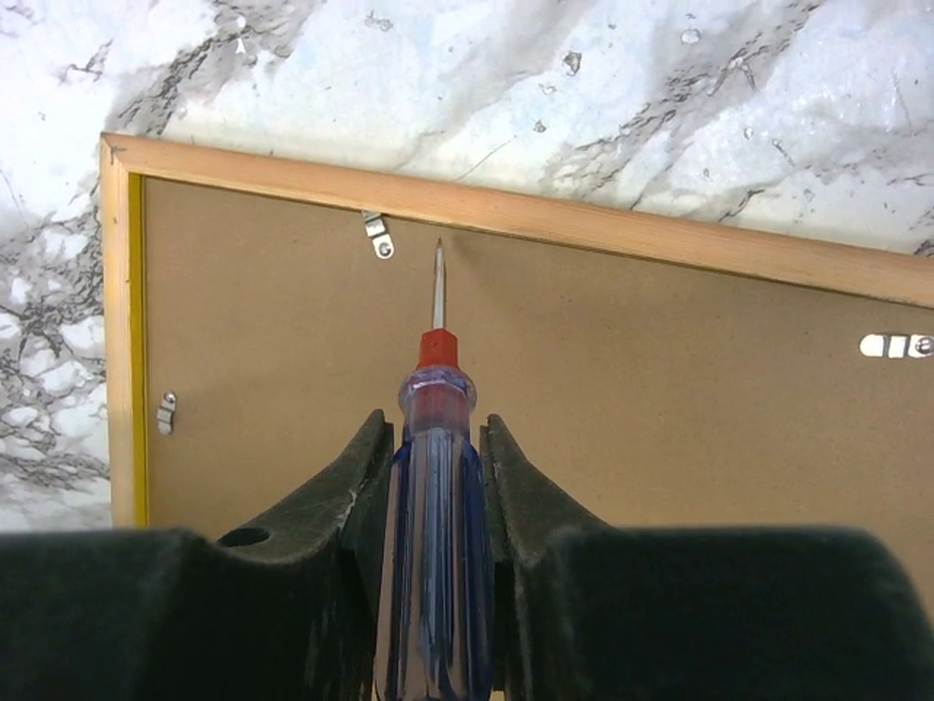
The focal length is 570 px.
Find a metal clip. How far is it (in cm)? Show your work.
Pixel: (374, 225)
Edge pixels: (369, 212), (387, 258)
Apparent size = √((387 − 369)² + (258 − 212)²) = 49 px
True size ≈ 2.0 cm
Distance = focal length × true size / apparent size = 570 × 2.0 / 49 = 23.3 cm
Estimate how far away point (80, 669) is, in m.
0.03
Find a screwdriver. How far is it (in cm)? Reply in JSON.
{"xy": [435, 590], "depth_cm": 9.7}
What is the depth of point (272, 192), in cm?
23.3
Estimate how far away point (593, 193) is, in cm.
22.0
